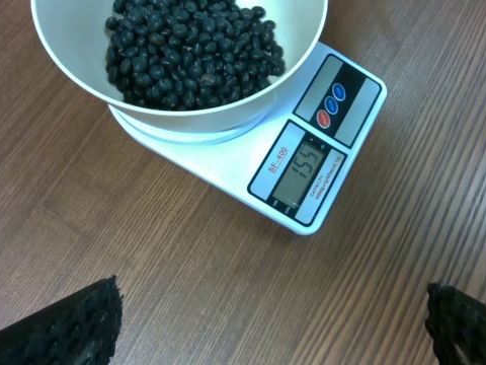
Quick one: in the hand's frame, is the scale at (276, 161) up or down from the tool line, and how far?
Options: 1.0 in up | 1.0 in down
1.0 in down
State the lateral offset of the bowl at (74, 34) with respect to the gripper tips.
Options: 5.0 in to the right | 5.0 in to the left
5.0 in to the left
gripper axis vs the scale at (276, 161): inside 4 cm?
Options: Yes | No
Yes
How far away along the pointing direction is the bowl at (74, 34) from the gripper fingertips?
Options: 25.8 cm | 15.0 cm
15.0 cm
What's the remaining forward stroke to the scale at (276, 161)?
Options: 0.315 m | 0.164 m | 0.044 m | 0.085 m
0.164 m
